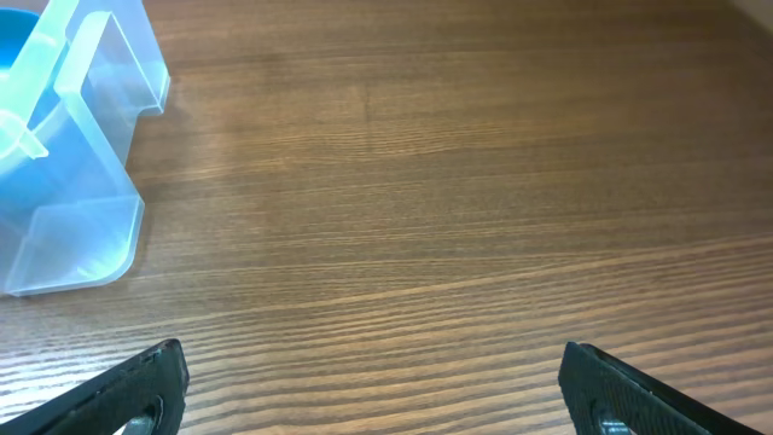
right of the claw: the container at (85, 76)? (Y/N)
=> N
how far ahead of the gripper tips is the container at (85, 76) along its axis
=> 17.6 centimetres along the approach axis.
On the wrist camera, does the arm need to shift up or down to be pointed dead at the container at (85, 76)?
=> Direction: up.
